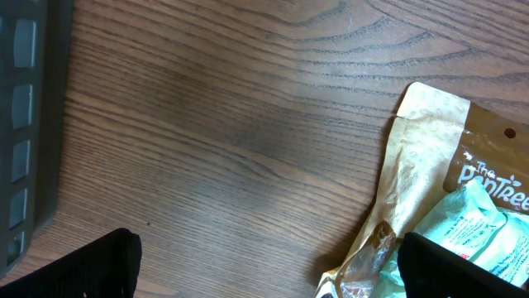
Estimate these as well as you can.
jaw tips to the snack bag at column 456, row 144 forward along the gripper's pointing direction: 10.1 cm.
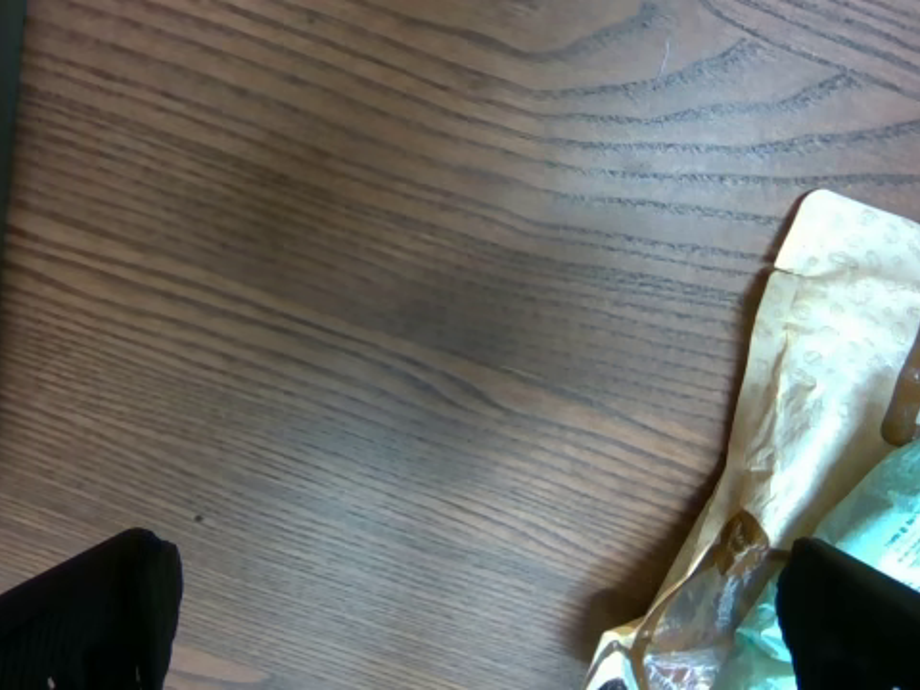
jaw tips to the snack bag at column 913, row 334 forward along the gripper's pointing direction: 10.0 cm.
